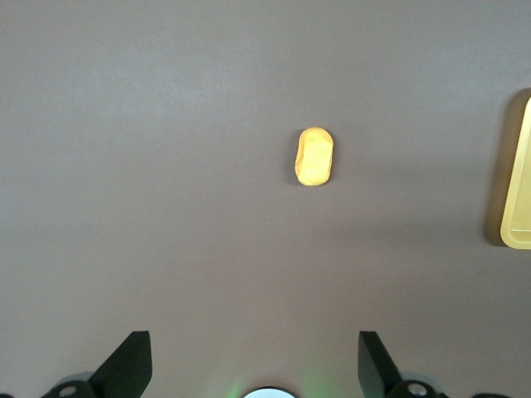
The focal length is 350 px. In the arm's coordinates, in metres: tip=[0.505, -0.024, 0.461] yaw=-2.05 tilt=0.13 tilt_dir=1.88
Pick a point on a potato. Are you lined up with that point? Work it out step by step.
Potato: at (315, 157)
Where the gripper would land: (296, 209)
Gap right in the image ≈ 0.032 m
Gap up in the image ≈ 0.089 m
Image right, in the arm's axes = (cos(yaw), sin(yaw)) = (cos(-2.05), sin(-2.05)) = (-0.461, -0.887)
Image up, in the arm's axes = (-sin(yaw), cos(yaw)) = (0.887, -0.461)
Move = gap right · image right + gap up · image up = 0.032 · (-0.461, -0.887) + 0.089 · (0.887, -0.461) = (0.064, -0.069) m
Goal = tip + move = (0.505, -0.024) + (0.064, -0.069) = (0.569, -0.093) m
Distance to move = √(0.064² + (-0.069)²) = 0.094 m
Lined up (within 0.02 m)? 0.094 ≥ 0.02, so no
